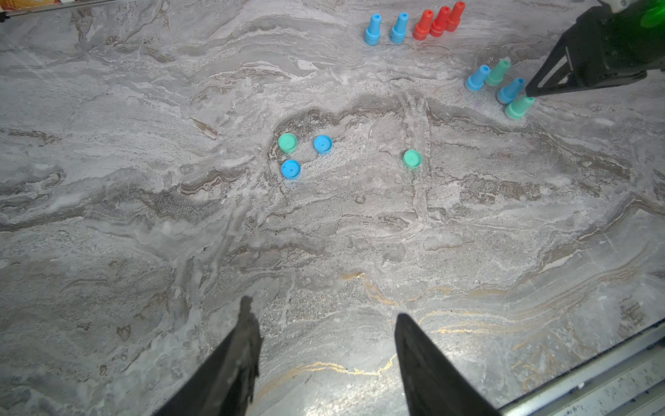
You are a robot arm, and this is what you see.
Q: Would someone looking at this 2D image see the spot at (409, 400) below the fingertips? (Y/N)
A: Y.
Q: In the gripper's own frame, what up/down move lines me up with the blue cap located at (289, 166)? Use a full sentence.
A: For the arm to point straight at the blue cap located at (289, 166), its up/down shift in the gripper frame is 2.3 cm down.
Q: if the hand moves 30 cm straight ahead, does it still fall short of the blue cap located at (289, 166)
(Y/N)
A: N
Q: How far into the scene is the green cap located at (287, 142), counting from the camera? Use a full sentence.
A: Relative to the camera, the green cap located at (287, 142) sits at a depth of 33.1 cm.
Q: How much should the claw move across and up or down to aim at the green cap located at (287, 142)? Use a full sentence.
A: Lining up the fingers on the green cap located at (287, 142) means moving them 5.6 cm left and 0.2 cm up.
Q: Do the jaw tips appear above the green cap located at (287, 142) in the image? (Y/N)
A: N.
